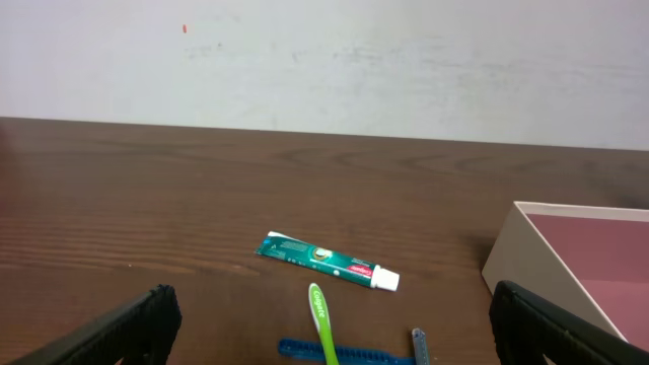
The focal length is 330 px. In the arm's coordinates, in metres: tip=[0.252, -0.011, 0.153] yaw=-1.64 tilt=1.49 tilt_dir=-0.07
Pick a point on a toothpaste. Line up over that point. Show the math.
Toothpaste: at (282, 247)
Where the gripper would land: below the picture
Error right in the picture ≈ -0.031 m
Error up in the picture ≈ 0.188 m
Picture right, in the arm's axes = (cos(yaw), sin(yaw)) = (cos(-1.64), sin(-1.64)) = (-0.069, -0.998)
Picture up, in the arm's axes = (-sin(yaw), cos(yaw)) = (0.998, -0.069)
Move = error right × picture right + error up × picture up = -0.031 × (-0.069, -0.998) + 0.188 × (0.998, -0.069) = (0.190, 0.018) m
New position = tip + move = (0.252, -0.011) + (0.190, 0.018) = (0.442, 0.007) m
Length of the move = √(0.190² + 0.018²) = 0.191 m
Lined up before the move (within 0.02 m)? 0.191 ≥ 0.02, so no
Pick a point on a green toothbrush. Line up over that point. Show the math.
Green toothbrush: at (316, 297)
Where the gripper would land: below the picture
Error right in the picture ≈ 0.005 m
Error up in the picture ≈ 0.125 m
Picture right, in the arm's axes = (cos(yaw), sin(yaw)) = (cos(-1.64), sin(-1.64)) = (-0.069, -0.998)
Picture up, in the arm's axes = (-sin(yaw), cos(yaw)) = (0.998, -0.069)
Move = error right × picture right + error up × picture up = 0.005 × (-0.069, -0.998) + 0.125 × (0.998, -0.069) = (0.124, -0.014) m
New position = tip + move = (0.252, -0.011) + (0.124, -0.014) = (0.376, -0.025) m
Length of the move = √(0.124² + (-0.014)²) = 0.125 m
Lined up before the move (within 0.02 m)? 0.125 ≥ 0.02, so no
